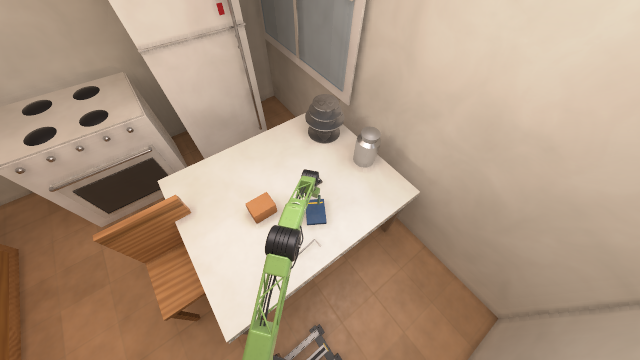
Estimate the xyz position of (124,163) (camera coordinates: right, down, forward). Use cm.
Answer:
(-163.9, -13.8, 192.2)

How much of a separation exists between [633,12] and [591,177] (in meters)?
0.61

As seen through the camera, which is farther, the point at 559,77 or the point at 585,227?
the point at 585,227

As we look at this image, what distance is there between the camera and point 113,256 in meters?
2.07

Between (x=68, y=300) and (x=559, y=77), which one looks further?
(x=68, y=300)

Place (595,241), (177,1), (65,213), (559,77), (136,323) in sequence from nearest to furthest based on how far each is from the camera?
(559,77) < (595,241) < (177,1) < (136,323) < (65,213)

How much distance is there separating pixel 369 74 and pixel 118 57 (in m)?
2.28

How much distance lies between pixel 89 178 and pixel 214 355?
169.4cm

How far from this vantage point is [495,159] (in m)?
1.28

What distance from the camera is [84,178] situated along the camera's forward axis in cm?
173.4

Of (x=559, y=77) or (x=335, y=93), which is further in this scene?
(x=335, y=93)

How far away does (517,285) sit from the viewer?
156.9 cm

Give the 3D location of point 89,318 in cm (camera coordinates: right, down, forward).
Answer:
(-181.3, 109.0, 180.3)

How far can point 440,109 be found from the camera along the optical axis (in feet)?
4.58

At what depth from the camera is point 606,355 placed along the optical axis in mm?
987

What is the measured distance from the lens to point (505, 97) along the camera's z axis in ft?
3.60

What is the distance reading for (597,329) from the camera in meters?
1.12

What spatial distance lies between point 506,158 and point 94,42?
10.451 ft

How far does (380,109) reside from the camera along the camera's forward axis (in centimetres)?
180.6

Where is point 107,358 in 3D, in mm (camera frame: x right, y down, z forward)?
(-1547, 1299, 1668)

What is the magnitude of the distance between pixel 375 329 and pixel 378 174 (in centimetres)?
122.6

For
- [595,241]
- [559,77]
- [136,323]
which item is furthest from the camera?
[136,323]

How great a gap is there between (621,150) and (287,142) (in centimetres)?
177.7
